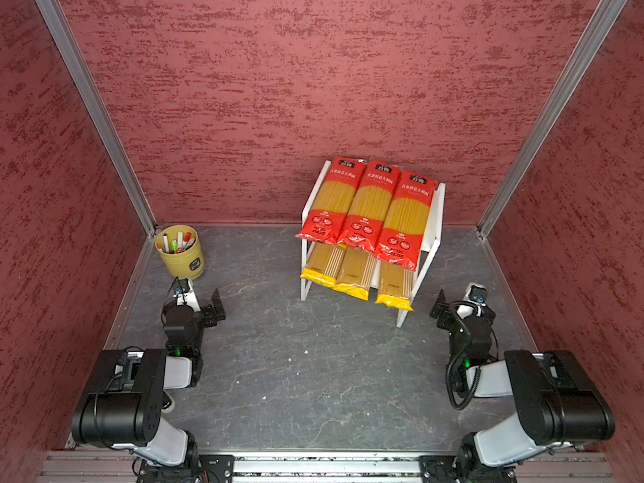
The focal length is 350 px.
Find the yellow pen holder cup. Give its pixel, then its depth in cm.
(179, 248), 102.8 cm
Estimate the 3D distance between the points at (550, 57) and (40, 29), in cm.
116.2
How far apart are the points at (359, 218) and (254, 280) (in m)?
0.462
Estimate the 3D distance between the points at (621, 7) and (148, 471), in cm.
132.7
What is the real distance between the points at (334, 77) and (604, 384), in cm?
94.1
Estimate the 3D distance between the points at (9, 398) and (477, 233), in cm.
136.8
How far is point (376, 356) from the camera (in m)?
0.934
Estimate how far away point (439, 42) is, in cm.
80.4
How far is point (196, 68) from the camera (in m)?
0.858
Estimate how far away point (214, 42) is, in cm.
80.1
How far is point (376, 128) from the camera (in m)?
0.971
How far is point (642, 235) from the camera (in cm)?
69.5
